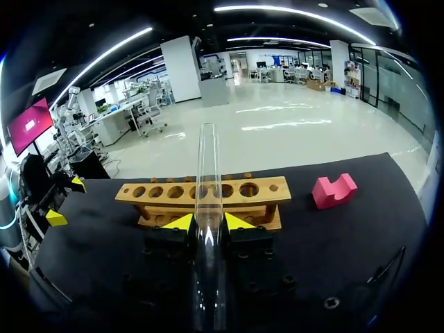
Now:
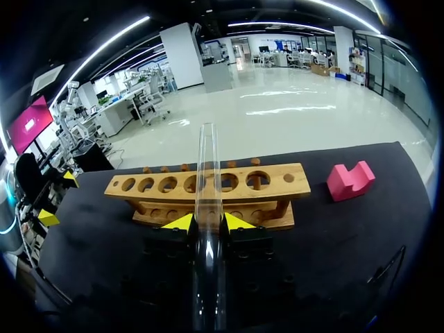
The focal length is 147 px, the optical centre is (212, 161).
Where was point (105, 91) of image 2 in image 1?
[104, 100]
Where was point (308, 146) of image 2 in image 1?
[302, 160]
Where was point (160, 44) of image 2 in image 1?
[160, 56]
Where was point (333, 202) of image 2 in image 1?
[317, 210]
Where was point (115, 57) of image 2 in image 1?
[116, 66]
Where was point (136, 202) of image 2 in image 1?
[142, 208]
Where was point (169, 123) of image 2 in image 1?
[166, 136]
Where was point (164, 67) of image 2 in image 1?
[163, 79]
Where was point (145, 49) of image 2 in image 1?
[145, 60]
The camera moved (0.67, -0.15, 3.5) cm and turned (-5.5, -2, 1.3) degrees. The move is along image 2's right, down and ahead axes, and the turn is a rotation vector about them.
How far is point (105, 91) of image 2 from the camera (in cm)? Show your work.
In image 1: (104, 100)
Lens distortion: too large to triangulate
Depth by eye ≈ 456.8 cm
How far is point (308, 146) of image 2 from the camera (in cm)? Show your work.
In image 1: (302, 160)
Lens distortion: too large to triangulate
Depth by eye ≈ 142.5 cm
